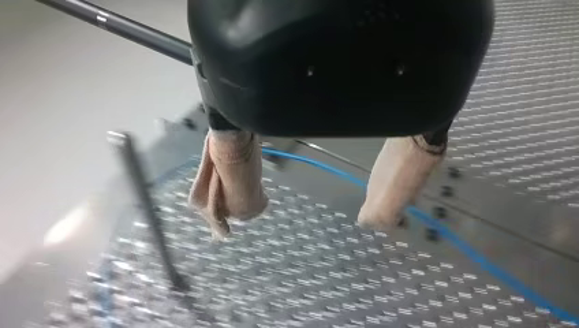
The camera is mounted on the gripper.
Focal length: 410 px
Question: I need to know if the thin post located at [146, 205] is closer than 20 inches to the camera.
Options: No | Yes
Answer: Yes

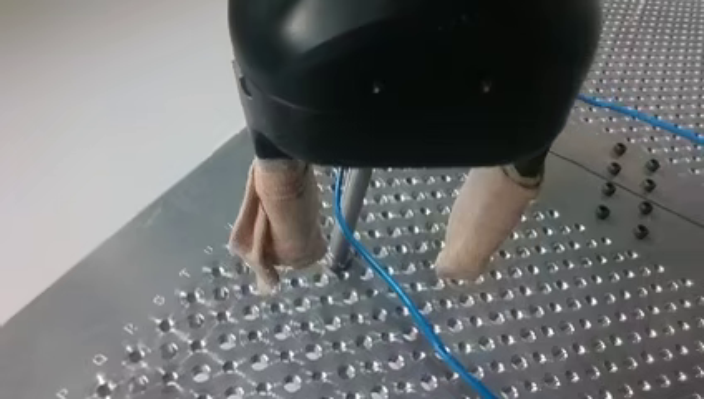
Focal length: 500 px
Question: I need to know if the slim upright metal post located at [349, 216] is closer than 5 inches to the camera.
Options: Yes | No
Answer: No

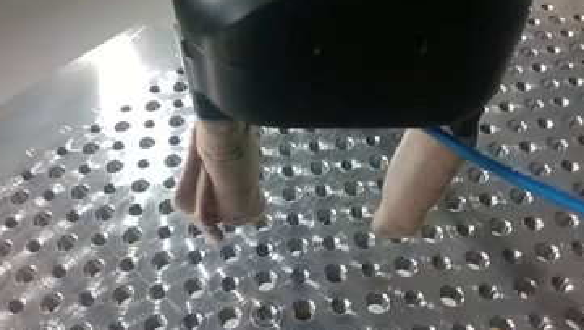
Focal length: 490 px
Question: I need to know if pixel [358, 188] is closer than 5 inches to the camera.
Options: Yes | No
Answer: No

